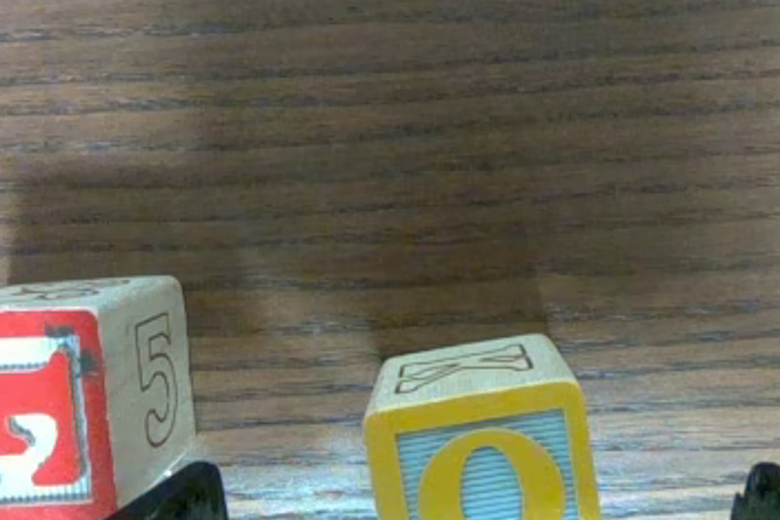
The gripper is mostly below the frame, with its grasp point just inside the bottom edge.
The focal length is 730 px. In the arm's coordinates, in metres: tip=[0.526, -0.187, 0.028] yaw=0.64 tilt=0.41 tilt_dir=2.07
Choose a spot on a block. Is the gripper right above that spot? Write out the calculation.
Block: pixel (474, 425)
Spot straight below the gripper: (469, 507)
Gap right in the picture ≈ 0.001 m
Gap up in the picture ≈ 0.011 m
Picture right, in the arm's axes = (cos(yaw), sin(yaw)) = (cos(0.64), sin(0.64)) = (0.802, 0.597)
Picture up, in the arm's axes = (-sin(yaw), cos(yaw)) = (-0.597, 0.802)
Move = gap right × picture right + gap up × picture up = 0.001 × (0.802, 0.597) + 0.011 × (-0.597, 0.802) = (-0.006, 0.009) m
New position = tip + move = (0.526, -0.187) + (-0.006, 0.009) = (0.520, -0.178) m
Length of the move = √((-0.006)² + 0.009²) = 0.011 m
Lined up (within 0.02 m)? 0.011 < 0.02, so yes
